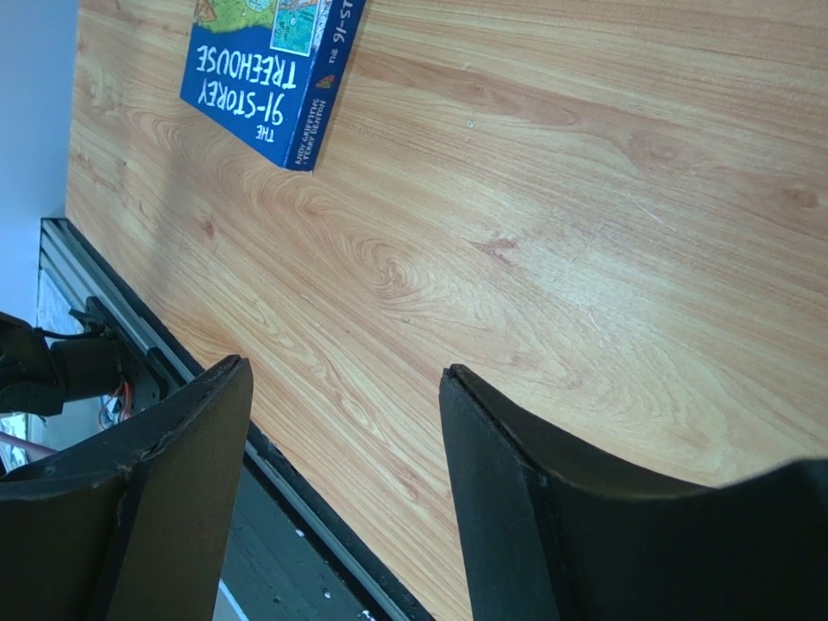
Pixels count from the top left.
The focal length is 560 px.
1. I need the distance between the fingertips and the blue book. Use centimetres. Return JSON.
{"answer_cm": 25}
